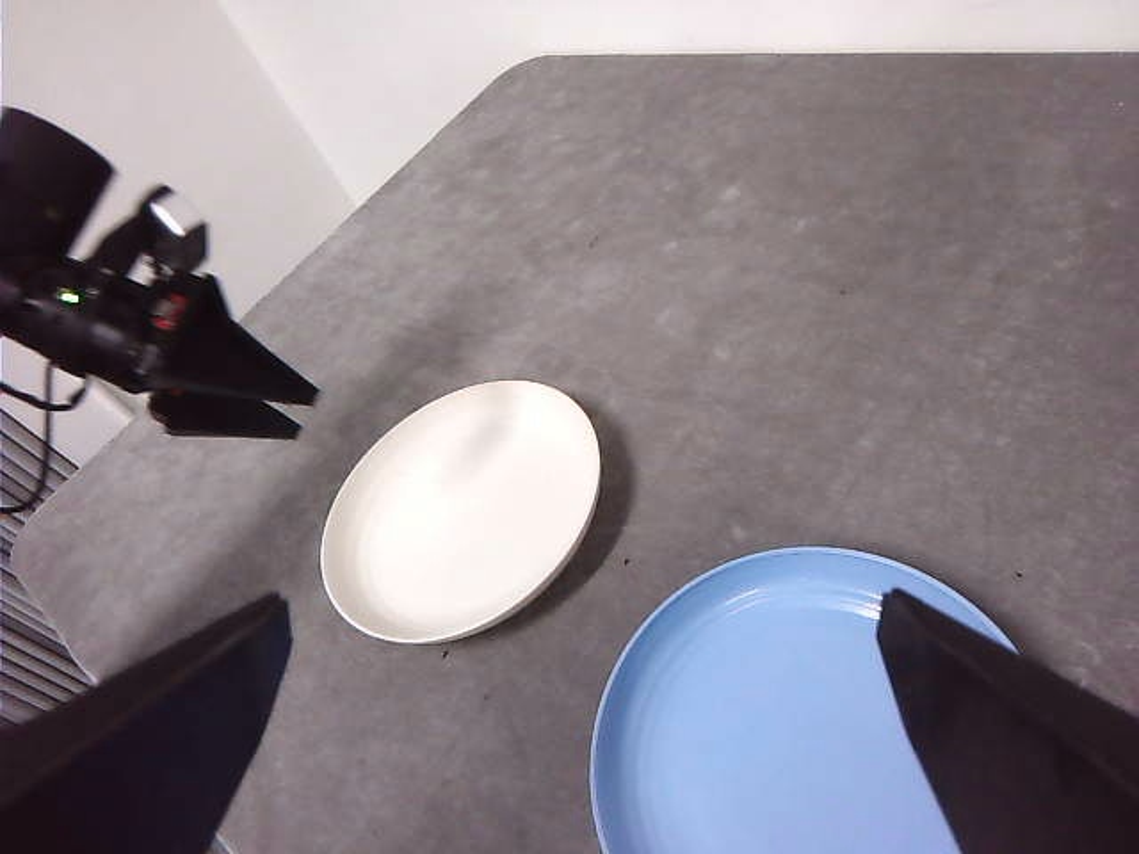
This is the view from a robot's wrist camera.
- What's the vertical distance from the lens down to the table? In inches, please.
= 15.5
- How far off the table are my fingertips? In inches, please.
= 11.3
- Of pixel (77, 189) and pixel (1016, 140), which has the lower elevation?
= pixel (1016, 140)
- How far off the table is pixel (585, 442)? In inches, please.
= 0.8
